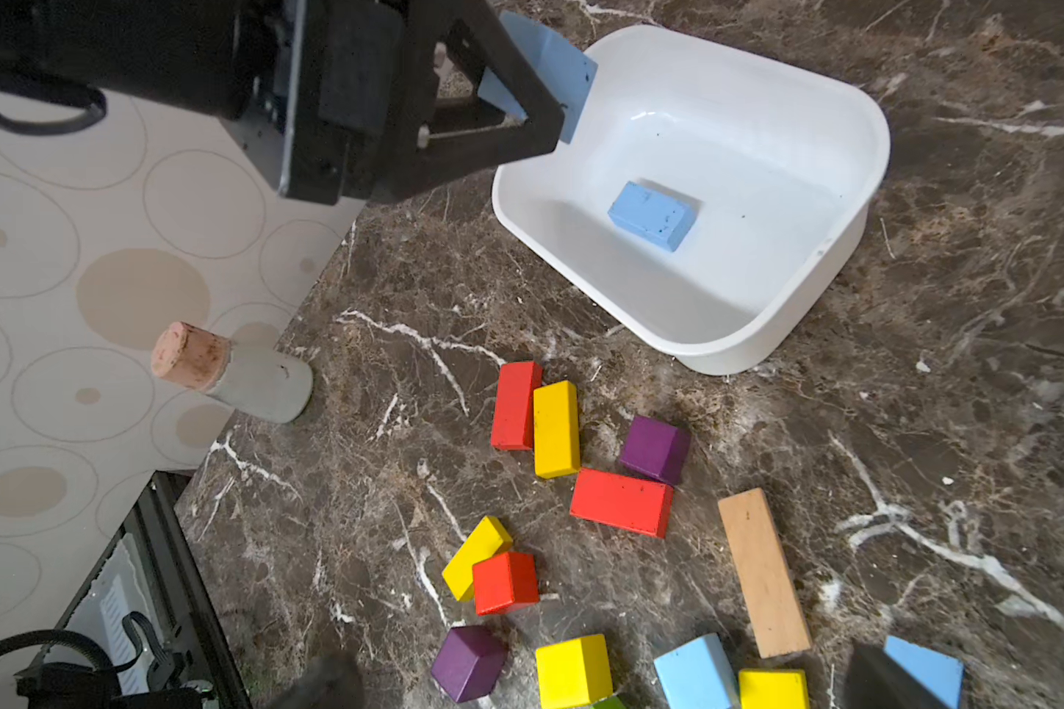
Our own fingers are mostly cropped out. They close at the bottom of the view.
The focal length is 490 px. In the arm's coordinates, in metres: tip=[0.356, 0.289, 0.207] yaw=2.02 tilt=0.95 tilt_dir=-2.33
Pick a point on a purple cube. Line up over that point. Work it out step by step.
Purple cube: pixel (654, 449)
Where the gripper would land: (762, 641)
Error right in the image ≈ -0.047 m
Error up in the image ≈ 0.094 m
Image right, in the arm's axes = (cos(yaw), sin(yaw)) = (cos(2.02), sin(2.02)) = (-0.434, 0.901)
Image up, in the arm's axes = (-sin(yaw), cos(yaw)) = (-0.901, -0.434)
Move = error right × image right + error up × image up = -0.047 × (-0.434, 0.901) + 0.094 × (-0.901, -0.434) = (-0.064, -0.083) m
Goal = tip + move = (0.356, 0.289) + (-0.064, -0.083) = (0.292, 0.206) m
Distance to move = √((-0.064)² + (-0.083)²) = 0.105 m
Already lined up (within 0.02 m)? 0.105 ≥ 0.02, so no
